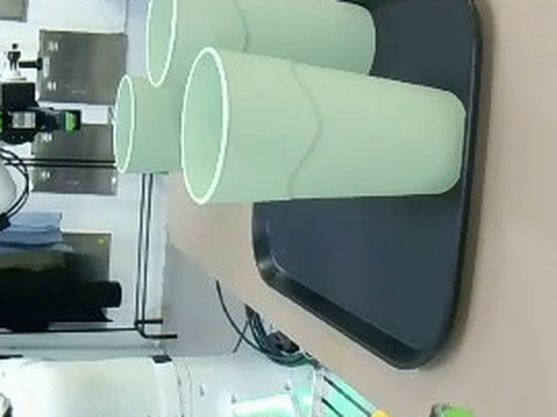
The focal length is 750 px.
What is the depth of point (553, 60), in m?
0.360
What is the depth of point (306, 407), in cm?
95.7
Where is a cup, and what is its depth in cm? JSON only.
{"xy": [197, 9], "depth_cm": 48.3}
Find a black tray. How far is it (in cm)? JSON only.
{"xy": [372, 263], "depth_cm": 54.0}
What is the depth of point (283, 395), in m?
0.981
